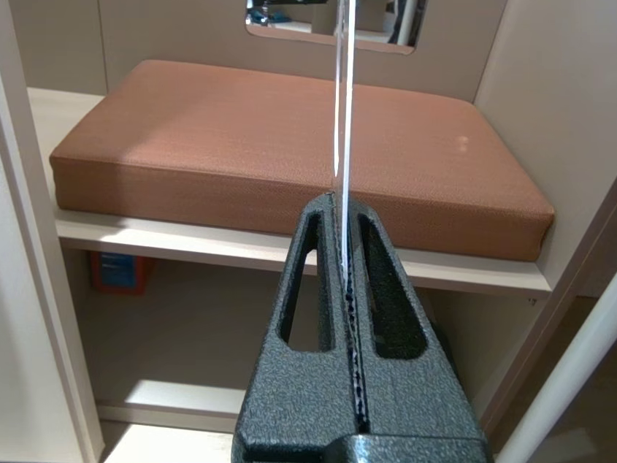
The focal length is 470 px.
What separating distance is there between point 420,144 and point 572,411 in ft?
2.29

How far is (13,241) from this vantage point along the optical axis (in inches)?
19.34

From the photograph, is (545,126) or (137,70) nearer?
(545,126)

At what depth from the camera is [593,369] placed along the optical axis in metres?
0.63

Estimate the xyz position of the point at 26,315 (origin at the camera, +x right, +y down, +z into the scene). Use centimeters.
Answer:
(-33.9, 10.1, 55.2)

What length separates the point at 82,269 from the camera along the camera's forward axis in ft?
3.07

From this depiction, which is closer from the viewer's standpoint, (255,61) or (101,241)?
(101,241)

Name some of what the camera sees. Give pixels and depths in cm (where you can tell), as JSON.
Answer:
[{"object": "cushion", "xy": [289, 147], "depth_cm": 68.7}, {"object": "sign", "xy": [342, 118]}]

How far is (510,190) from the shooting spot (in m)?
0.67

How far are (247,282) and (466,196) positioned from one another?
1.928 feet

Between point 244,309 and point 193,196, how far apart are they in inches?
17.27

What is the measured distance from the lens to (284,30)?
3.070ft

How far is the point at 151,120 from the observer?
700mm

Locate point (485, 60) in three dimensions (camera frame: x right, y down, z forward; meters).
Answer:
(0.357, -0.345, 0.965)

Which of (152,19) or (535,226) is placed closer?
(535,226)

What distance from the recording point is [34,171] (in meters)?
0.48

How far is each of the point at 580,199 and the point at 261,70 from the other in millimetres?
641

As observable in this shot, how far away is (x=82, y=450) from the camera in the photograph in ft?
2.36
